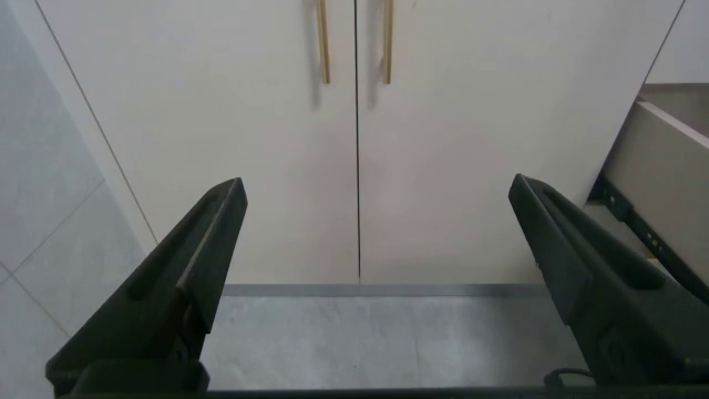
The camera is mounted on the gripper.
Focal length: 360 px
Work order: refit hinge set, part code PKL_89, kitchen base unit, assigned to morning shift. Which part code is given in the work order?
PKL_89
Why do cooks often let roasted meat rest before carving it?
Resting helps the meat hold on to its juices when it is cut.
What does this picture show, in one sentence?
Two black gripper fingers are in front of a pair of closed white cabinet doors above a grey floor.
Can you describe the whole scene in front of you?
A pair of closed, pale cabinet doors with slim gold-coloured handles fills most of the view, with grey flooring below. Your two black gripper fingers reach in from the left and right. On the right, what looks like an open drawer with a dark metal runner is partly visible.
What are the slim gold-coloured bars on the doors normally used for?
Pulling the doors open
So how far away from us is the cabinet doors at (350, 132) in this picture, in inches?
21.8
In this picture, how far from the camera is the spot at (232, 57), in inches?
19.0
